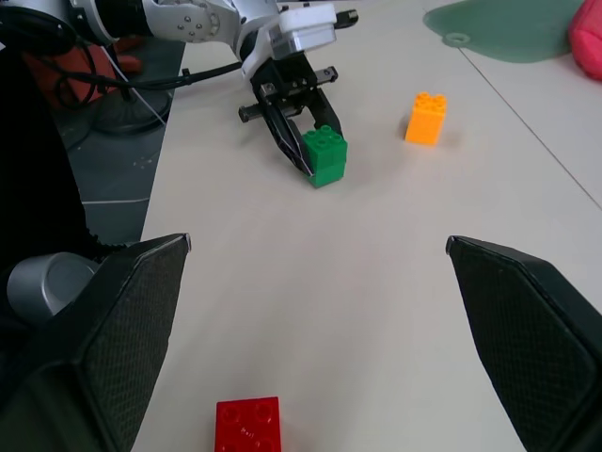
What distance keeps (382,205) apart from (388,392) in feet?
0.494

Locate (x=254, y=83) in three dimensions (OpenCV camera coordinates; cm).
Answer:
(-3.7, -12.6, 32.8)

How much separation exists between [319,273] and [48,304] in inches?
10.80

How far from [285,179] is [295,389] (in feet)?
0.597

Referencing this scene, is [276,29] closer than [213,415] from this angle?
No

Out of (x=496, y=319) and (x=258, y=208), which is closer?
(x=496, y=319)

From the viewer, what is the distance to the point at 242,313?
0.248 metres

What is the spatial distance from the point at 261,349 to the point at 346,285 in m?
0.072

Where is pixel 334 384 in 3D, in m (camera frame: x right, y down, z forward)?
(0.022, 0.092, 0.214)

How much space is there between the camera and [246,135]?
1.254 feet

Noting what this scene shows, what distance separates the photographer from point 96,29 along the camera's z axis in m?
0.349

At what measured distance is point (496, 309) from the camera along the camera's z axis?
0.256 ft

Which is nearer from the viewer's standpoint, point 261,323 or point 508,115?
point 261,323

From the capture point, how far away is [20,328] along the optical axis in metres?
0.347

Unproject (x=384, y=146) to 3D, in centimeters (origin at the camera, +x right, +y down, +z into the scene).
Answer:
(8.6, -7.8, 36.2)

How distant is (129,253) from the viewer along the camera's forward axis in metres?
0.076

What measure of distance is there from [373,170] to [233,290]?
0.168 metres

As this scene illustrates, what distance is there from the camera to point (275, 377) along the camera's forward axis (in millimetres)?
218

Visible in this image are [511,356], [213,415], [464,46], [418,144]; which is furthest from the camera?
[464,46]

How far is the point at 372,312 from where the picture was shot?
0.243m

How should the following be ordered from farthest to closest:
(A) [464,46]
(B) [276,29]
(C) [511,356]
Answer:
(A) [464,46], (B) [276,29], (C) [511,356]

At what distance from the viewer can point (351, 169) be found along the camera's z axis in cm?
34.1

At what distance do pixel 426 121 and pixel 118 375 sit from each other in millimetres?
346
